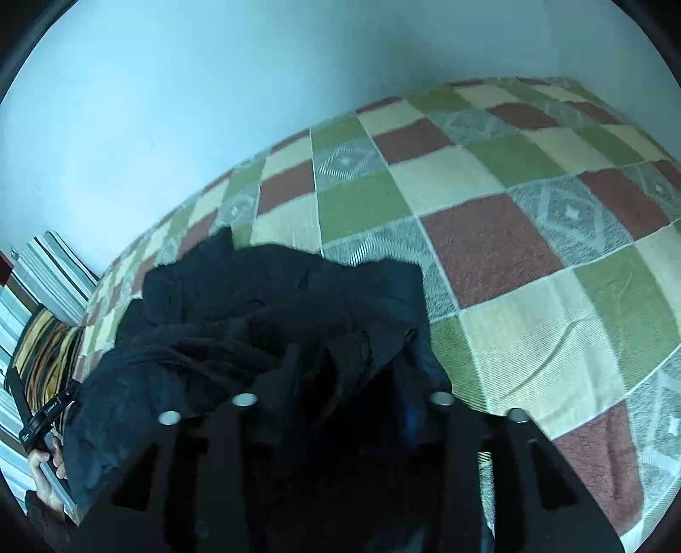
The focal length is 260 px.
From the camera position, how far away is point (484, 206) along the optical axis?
210 millimetres

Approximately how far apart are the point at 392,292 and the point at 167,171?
0.704 metres

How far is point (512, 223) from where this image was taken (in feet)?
0.615

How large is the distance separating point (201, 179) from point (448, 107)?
60.0cm

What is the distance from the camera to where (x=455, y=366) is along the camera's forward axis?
15.2cm

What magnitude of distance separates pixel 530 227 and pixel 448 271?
8.9 cm

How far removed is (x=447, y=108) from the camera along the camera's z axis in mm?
333

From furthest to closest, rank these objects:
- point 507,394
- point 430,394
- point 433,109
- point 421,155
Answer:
point 433,109 → point 421,155 → point 507,394 → point 430,394

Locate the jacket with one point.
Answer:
(256,306)

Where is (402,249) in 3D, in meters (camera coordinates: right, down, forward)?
(0.051, -0.031, 0.222)

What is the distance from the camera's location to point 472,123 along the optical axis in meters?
0.289

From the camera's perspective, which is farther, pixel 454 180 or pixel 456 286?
pixel 454 180

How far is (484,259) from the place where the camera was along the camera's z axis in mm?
183

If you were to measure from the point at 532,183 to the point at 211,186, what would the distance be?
24.64 inches

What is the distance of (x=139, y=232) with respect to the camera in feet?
2.226

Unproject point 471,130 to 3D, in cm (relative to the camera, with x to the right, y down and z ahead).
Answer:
(17.6, -21.3, 28.2)

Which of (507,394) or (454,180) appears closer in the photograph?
(507,394)

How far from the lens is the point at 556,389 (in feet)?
0.363
